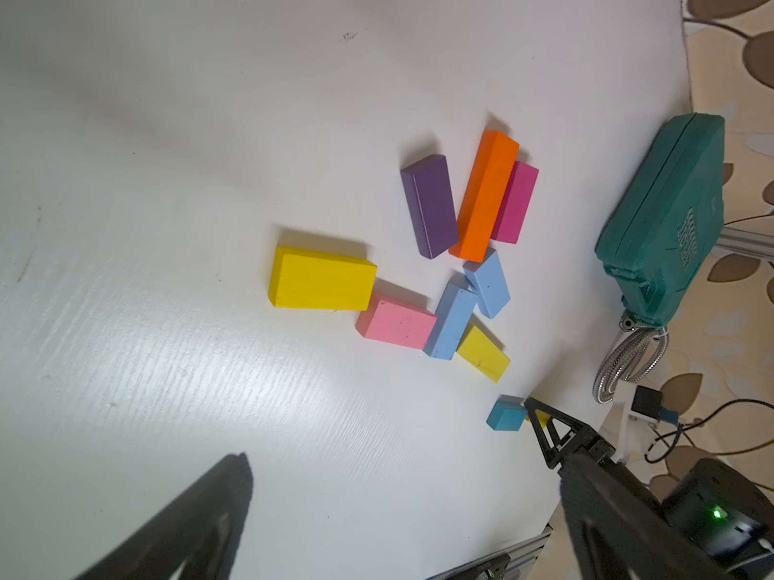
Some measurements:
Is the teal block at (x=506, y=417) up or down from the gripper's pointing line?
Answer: Down.
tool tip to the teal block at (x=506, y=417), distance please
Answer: 324mm.
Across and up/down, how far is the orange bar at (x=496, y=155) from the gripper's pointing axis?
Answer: Right: 65mm; up: 62mm.
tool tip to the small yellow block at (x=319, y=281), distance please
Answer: 118mm.
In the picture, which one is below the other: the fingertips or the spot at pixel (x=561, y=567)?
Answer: The spot at pixel (x=561, y=567).
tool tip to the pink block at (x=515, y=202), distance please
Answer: 223mm.
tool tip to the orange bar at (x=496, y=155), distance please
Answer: 208mm.
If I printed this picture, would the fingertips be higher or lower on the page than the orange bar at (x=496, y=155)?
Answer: Lower.
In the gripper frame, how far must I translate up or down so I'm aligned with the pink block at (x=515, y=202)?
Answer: Up: 28mm.
